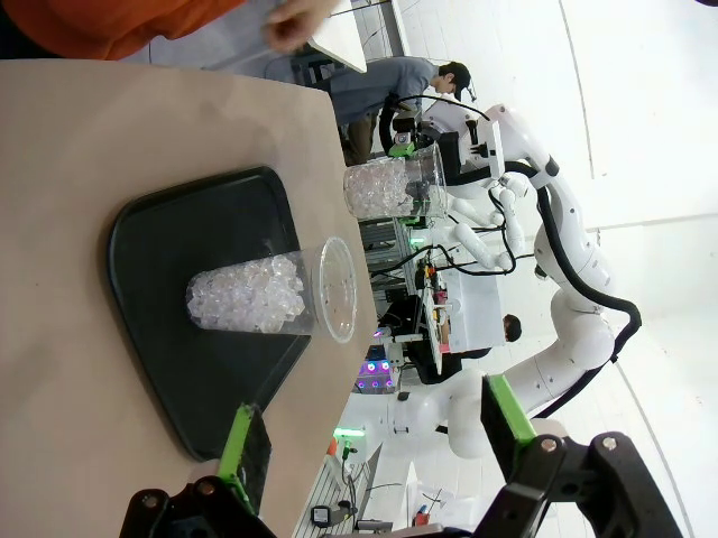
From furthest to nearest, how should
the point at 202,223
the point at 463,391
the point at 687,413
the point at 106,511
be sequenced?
1. the point at 687,413
2. the point at 463,391
3. the point at 202,223
4. the point at 106,511

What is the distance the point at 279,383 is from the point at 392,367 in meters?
2.525

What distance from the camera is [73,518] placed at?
20.0cm

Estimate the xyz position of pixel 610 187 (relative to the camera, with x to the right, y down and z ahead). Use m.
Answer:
(2.448, -1.047, 3.506)

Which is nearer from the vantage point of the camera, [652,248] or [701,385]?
[701,385]

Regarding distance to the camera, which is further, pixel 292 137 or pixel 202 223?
pixel 292 137

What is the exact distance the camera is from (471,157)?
20.75 inches

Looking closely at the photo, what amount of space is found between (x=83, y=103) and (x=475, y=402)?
85.5 centimetres

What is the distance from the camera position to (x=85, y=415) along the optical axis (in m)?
0.236

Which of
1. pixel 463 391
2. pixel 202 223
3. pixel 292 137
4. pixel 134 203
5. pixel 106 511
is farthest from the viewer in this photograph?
pixel 463 391

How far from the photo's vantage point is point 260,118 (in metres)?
0.538

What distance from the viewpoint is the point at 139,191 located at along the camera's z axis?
1.020ft

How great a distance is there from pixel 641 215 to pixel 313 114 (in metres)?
4.060

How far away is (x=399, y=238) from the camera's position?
2534 millimetres

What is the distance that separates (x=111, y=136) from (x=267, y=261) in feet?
0.588

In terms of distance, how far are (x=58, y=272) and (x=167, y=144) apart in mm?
179

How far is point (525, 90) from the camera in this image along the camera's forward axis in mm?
3406

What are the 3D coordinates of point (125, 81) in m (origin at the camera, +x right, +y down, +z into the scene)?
(-0.218, -0.188, 0.281)

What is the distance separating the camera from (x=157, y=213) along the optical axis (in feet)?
1.088

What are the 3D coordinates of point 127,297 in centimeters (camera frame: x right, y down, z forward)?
(-19.9, 0.5, 29.2)

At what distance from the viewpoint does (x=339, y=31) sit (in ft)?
3.097

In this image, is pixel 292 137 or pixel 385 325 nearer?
pixel 292 137

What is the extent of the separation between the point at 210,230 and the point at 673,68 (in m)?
4.570
